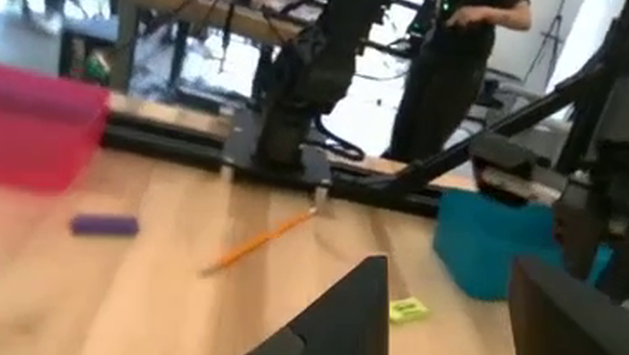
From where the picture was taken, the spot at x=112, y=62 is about 185 cm away.
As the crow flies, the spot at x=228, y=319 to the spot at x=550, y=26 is 425 cm.
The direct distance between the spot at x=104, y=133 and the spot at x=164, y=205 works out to 13 cm.
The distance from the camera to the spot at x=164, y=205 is 54 cm.
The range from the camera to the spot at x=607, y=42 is 62 cm.
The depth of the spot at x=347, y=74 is 60 cm.
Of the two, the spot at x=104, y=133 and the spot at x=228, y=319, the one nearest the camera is the spot at x=228, y=319.
